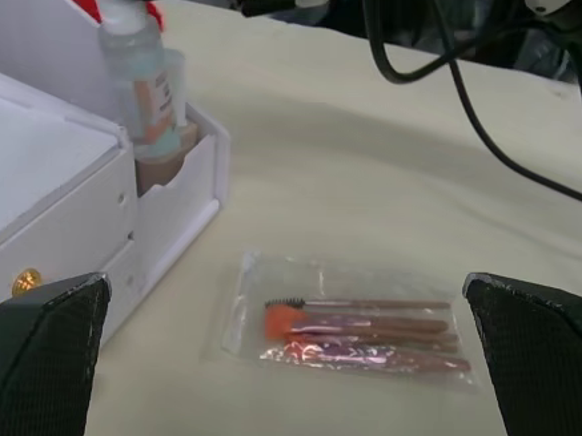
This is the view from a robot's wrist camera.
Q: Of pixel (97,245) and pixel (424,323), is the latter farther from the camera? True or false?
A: true
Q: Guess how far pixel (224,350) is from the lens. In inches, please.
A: approximately 12 in
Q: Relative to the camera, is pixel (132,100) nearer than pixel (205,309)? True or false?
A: true
